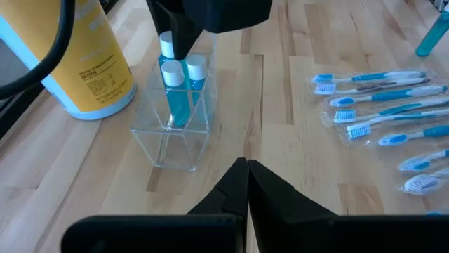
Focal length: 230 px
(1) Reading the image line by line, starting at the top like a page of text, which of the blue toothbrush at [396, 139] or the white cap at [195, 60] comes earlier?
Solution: the white cap
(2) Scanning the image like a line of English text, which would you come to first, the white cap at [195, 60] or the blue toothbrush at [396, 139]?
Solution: the white cap
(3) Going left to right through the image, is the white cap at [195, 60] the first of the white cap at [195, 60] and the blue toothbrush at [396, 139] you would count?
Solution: yes
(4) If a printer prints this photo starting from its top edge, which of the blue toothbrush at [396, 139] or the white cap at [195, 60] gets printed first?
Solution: the white cap
